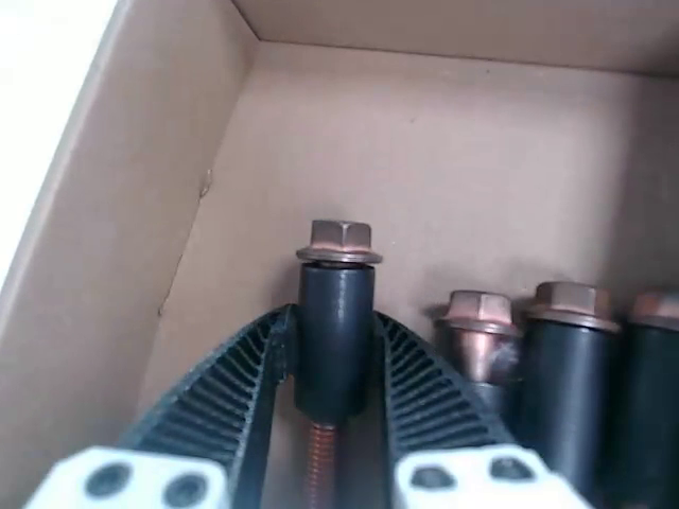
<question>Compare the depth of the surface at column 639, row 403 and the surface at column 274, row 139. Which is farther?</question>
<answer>The surface at column 274, row 139, it's more distant.</answer>
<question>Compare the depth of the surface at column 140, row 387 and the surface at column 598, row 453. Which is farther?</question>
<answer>The surface at column 140, row 387, it's more distant.</answer>
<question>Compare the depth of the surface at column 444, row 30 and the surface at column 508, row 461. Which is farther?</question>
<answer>The surface at column 444, row 30, it's more distant.</answer>
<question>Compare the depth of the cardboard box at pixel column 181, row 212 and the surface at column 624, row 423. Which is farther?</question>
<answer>The cardboard box at pixel column 181, row 212, it's more distant.</answer>
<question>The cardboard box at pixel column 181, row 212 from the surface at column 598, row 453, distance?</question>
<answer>About 146 mm, straight-line.</answer>
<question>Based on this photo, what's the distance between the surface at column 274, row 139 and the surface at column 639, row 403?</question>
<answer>Close to 140 mm.</answer>
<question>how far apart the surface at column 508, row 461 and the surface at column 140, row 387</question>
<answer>Approximately 136 mm.</answer>
